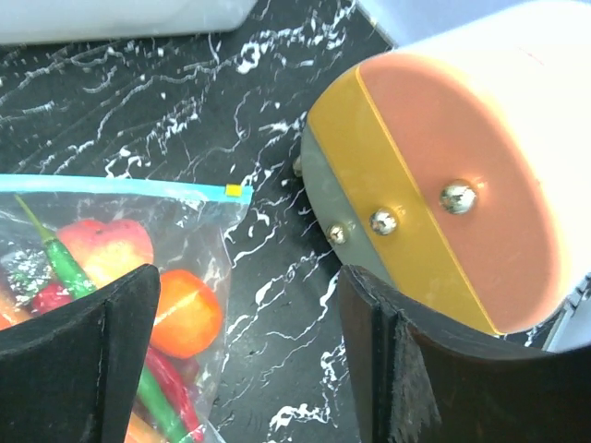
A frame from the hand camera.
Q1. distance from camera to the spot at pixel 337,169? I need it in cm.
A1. about 34.8 centimeters

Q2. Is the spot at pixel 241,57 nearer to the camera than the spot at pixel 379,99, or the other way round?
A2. the spot at pixel 379,99

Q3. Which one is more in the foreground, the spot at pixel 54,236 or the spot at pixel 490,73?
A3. the spot at pixel 490,73

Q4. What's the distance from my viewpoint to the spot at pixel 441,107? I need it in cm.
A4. about 24.6 centimeters

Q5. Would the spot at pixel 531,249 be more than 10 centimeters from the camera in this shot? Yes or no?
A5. yes

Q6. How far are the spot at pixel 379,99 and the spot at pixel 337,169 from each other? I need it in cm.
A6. about 8.2 centimeters

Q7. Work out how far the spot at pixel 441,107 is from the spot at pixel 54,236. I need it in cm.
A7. about 28.1 centimeters

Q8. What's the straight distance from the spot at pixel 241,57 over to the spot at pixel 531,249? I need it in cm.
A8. about 34.8 centimeters

